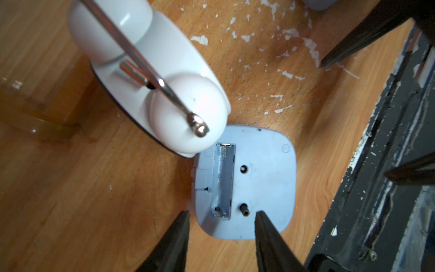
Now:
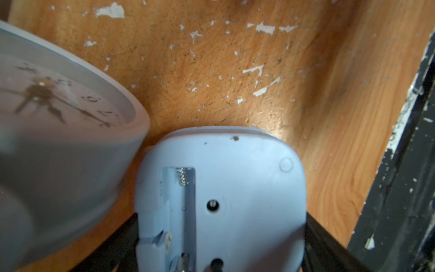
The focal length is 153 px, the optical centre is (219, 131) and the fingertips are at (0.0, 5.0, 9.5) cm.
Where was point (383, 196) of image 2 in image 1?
[344, 199]
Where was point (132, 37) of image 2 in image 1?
[209, 58]
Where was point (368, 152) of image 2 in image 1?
[338, 165]
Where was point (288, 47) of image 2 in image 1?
[299, 89]
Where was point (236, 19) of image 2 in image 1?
[271, 64]
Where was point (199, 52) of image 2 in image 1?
[247, 77]
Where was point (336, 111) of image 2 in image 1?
[321, 134]
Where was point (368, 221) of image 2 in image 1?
[334, 214]
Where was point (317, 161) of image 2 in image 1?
[307, 163]
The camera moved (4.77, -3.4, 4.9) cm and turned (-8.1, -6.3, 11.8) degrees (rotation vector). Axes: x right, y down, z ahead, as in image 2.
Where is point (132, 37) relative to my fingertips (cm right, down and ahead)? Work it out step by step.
Same point in image 1: (209, 58)
Lens distortion: small
Corrected for the turn = (209, 58) rotated by (8.1, 6.3, -11.8) degrees = (207, 32)
Disparity in x = 207 - 132 = 75 px
Pixels from centre = 207 - 219 = -12 px
Depth = (focal length * move right - pixels from centre * move ahead) / disparity = (153 * 4.77 - (-12) * 4.9) / 75 = (729.81 - (-58.8)) / 75 = 788.61 / 75 = 10.5 cm
Right of the camera ~ -6.1 cm
Down from the camera ~ -6.1 cm
Offset = (right, down, depth) - fingertips = (-6.1, -6.1, 10.5) - (0.0, 5.0, 9.5) = (-6.1, -11.1, 1.0) cm
Would closing now pinch that exact spot? no
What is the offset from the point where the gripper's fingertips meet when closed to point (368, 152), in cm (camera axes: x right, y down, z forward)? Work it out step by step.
Same point in image 1: (338, 165)
Lens distortion: small
Corrected for the turn = (338, 165) rotated by (8.1, 6.3, -11.8) degrees = (369, 116)
Disparity in y = 116 - 152 = -36 px
Pixels from centre = 116 - 131 = -15 px
Depth = (focal length * move down - pixels from centre * move ahead) / disparity = (153 * (-3.4) - (-15) * 4.9) / (-36) = (-520.2 - (-73.5)) / (-36) = -446.7 / (-36) = 12.4 cm
Right of the camera = (x - centre x) * depth / focal length = (368 - 219) * 12.4 / 153 = 12.1 cm
Down from the camera = (y - centre y) * depth / focal length = (152 - 131) * 12.4 / 153 = 1.7 cm
Offset = (right, down, depth) - fingertips = (12.1, 1.7, 12.4) - (0.0, 5.0, 9.5) = (12.1, -3.3, 2.9) cm
Would closing now pinch that exact spot? no
